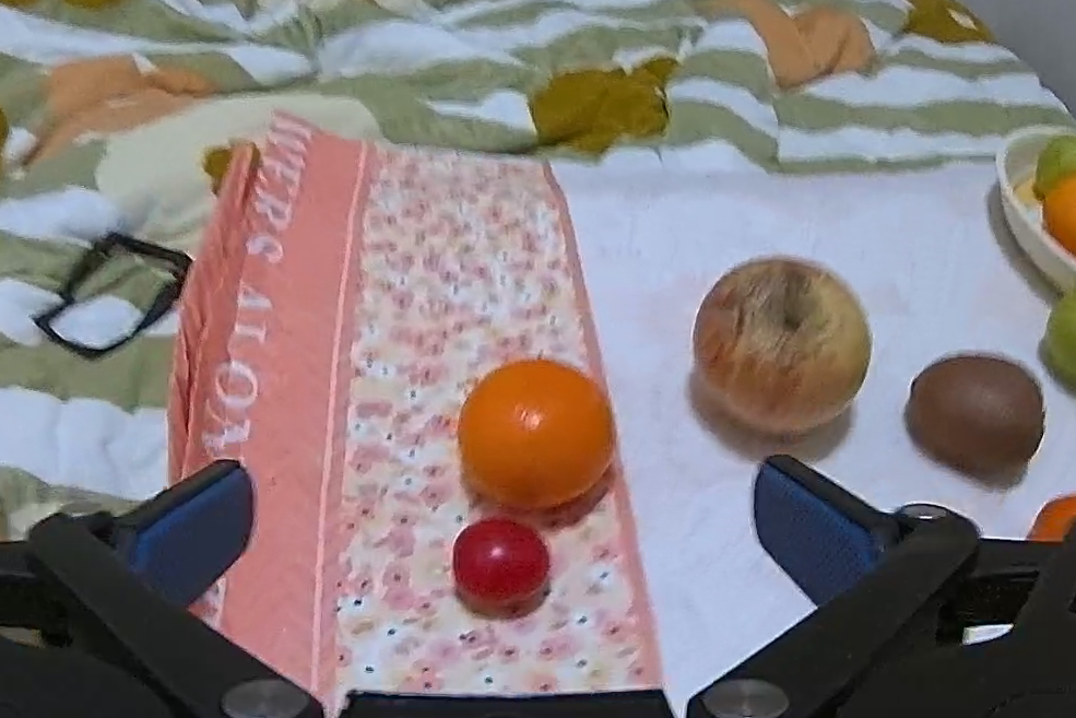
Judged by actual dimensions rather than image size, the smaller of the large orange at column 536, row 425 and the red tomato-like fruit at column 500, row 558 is the red tomato-like fruit.
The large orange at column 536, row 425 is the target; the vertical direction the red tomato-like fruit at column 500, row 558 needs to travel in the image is up.
